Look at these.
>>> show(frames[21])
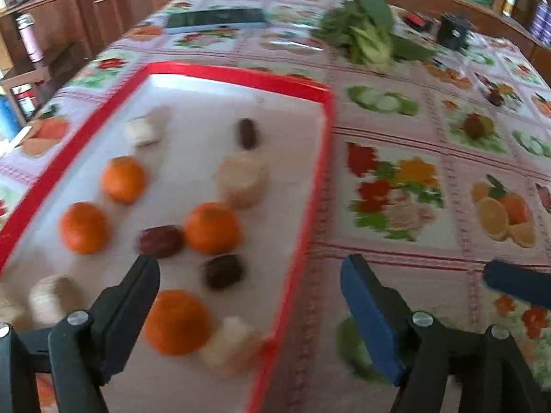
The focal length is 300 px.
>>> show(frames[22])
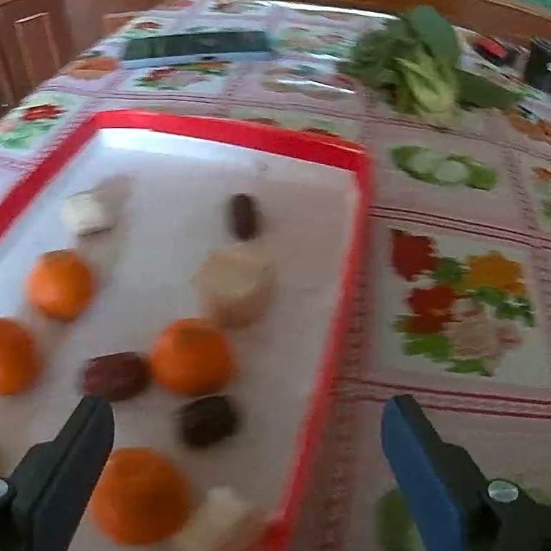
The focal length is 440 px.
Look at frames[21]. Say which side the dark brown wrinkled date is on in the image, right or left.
left

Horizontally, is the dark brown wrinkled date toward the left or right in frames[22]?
left

